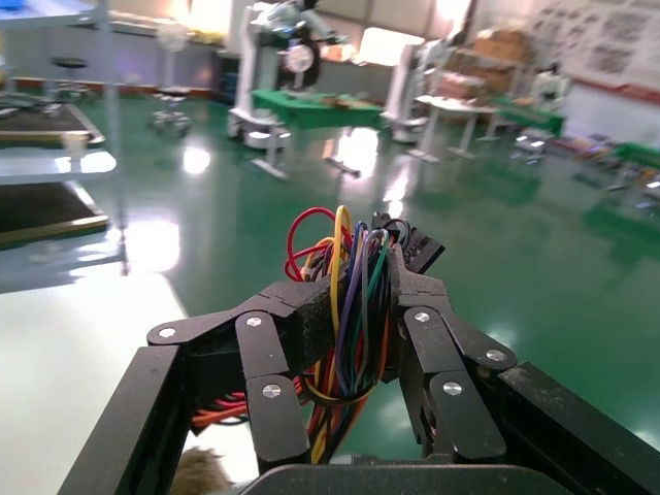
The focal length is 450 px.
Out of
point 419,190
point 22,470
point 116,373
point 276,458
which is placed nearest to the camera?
point 276,458

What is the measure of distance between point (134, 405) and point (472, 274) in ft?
10.079

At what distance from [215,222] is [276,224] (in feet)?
1.356

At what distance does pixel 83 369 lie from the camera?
914 millimetres

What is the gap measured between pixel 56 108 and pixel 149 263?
0.875 m

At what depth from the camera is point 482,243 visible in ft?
11.208

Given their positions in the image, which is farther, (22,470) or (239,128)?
(239,128)

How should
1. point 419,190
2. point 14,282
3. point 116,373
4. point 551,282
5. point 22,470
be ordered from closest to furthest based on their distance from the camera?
point 22,470 → point 116,373 → point 14,282 → point 551,282 → point 419,190

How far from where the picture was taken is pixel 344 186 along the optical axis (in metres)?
4.042

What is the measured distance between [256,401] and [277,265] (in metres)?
2.582

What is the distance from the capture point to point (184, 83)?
6.174 metres

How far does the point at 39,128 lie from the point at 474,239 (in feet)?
9.351

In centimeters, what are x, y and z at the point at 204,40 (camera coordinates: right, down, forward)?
(-164.0, -271.9, 598.2)

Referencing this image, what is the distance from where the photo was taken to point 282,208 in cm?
338.8

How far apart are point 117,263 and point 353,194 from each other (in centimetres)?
244.5

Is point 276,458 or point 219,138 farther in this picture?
point 219,138

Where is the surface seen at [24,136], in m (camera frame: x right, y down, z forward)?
(-1.141, -0.414, 1.716)

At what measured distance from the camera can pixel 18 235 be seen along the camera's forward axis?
1751 millimetres

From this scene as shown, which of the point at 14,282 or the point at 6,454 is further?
the point at 14,282

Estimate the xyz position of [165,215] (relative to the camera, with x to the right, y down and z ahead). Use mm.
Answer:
(-1097, -217, 3052)

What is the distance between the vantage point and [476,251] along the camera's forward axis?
3.287 metres

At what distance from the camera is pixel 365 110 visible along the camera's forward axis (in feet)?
13.371

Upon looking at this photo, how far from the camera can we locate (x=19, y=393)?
84.7 centimetres
